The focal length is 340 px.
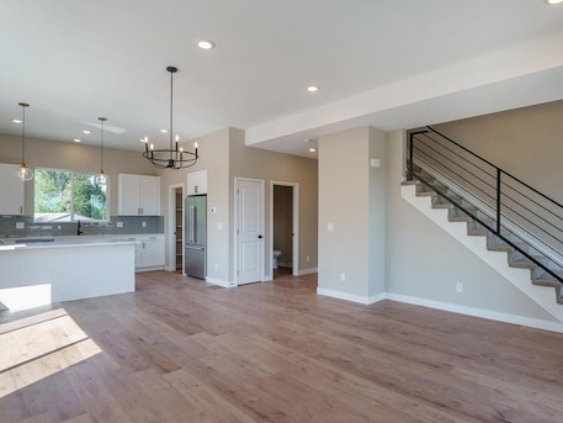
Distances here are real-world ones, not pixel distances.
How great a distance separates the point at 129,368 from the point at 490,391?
2.99 meters

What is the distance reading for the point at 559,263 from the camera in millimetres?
4516

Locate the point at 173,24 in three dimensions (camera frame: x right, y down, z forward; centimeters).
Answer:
(-95, -167, 323)

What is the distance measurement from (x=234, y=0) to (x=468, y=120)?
15.1 ft

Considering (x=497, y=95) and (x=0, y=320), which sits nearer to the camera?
(x=497, y=95)

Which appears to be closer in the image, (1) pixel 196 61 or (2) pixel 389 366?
(2) pixel 389 366

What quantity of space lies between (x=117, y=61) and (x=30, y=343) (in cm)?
317

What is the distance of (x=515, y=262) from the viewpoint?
413cm

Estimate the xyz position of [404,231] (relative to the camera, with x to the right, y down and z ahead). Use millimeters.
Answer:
(1958, 315, 5152)

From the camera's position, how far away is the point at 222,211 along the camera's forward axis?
6.71 m

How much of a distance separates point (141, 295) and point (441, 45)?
18.5ft

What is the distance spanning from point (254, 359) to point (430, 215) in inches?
129

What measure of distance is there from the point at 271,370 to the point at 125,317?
8.56ft

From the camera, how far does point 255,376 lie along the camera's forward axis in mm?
2786

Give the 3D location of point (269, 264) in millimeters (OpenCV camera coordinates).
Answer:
(-229, 1145, 7245)

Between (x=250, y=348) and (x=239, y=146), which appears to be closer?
(x=250, y=348)

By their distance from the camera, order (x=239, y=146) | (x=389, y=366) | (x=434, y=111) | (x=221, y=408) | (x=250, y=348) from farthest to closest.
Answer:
(x=239, y=146) → (x=434, y=111) → (x=250, y=348) → (x=389, y=366) → (x=221, y=408)

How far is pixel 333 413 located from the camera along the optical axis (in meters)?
2.19

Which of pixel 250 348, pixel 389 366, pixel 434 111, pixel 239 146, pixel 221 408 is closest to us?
pixel 221 408

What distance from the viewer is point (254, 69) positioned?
410 centimetres

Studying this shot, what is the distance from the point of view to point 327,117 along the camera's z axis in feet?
17.1

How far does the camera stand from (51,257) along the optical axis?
18.3 feet

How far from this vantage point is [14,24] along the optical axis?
341 cm
